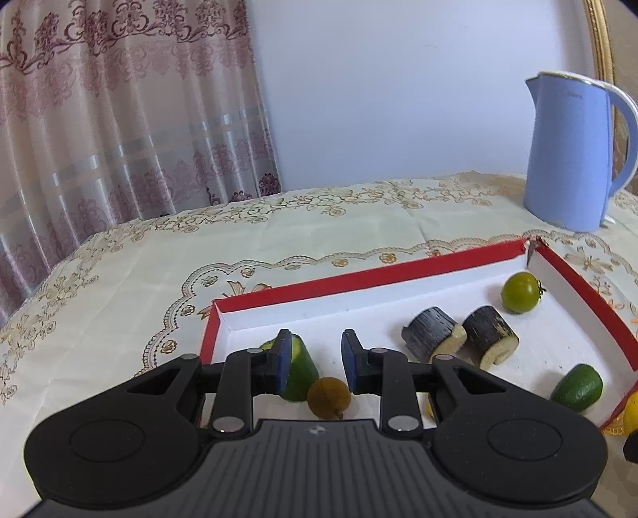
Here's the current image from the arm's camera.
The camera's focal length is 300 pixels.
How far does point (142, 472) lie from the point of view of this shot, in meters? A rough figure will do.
0.04 meters

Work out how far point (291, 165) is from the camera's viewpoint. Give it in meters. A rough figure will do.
1.23 meters

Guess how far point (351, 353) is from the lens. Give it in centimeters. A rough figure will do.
11 centimeters

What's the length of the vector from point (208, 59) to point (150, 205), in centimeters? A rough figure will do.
58 centimeters

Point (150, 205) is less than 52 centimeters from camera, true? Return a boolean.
false

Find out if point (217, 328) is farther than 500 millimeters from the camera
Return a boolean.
false

